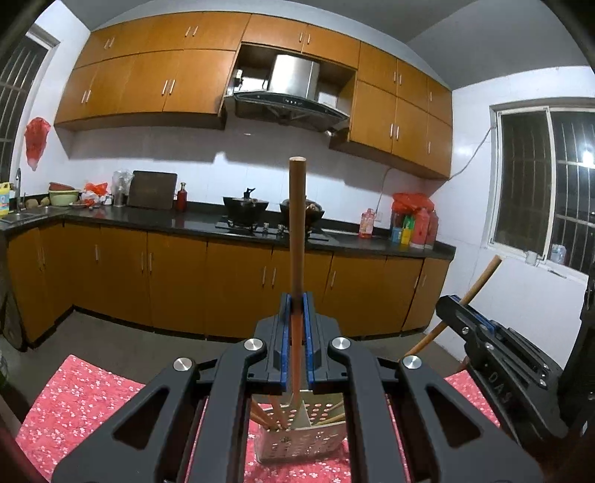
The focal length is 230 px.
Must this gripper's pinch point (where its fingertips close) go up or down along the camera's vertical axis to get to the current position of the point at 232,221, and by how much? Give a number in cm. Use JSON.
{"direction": "up", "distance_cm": 17.2}

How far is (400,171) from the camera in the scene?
6.719ft

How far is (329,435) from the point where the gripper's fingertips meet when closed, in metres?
0.260

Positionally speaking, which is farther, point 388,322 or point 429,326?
point 429,326

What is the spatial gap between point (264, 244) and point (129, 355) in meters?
1.107

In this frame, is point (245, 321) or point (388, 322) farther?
point (388, 322)

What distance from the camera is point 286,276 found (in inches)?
54.63

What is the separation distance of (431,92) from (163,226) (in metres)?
2.456

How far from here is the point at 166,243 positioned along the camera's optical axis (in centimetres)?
117.3

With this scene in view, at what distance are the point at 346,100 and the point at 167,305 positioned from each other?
6.476ft

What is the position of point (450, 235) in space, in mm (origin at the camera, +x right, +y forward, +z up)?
(1401, 1763, 51)

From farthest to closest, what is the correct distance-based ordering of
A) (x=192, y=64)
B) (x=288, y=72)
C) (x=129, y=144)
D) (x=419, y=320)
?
(x=419, y=320) > (x=129, y=144) > (x=288, y=72) > (x=192, y=64)

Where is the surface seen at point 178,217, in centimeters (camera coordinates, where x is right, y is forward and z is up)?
(-81.7, 142.9, 16.6)

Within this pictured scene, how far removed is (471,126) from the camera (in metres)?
1.447

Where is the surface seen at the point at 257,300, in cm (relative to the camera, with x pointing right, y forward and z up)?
(-24.2, 138.0, -36.9)

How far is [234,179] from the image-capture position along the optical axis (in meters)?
1.730

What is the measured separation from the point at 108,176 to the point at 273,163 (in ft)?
4.922

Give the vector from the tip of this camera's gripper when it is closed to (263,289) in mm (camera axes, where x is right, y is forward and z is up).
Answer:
(-203, 1242, -260)

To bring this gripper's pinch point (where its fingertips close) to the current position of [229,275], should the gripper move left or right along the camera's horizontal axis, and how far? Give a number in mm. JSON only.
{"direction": "left", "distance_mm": 397}

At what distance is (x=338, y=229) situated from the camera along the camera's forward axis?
200.0 centimetres

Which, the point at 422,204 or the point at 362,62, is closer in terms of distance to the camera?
the point at 362,62

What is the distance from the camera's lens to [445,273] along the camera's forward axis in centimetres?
173.0

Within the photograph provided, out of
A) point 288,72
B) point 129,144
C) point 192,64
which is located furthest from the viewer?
point 129,144

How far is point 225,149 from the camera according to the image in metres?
1.668

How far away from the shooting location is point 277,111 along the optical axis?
4.701ft

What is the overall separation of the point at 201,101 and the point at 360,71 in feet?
3.979

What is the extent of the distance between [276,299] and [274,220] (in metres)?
0.687
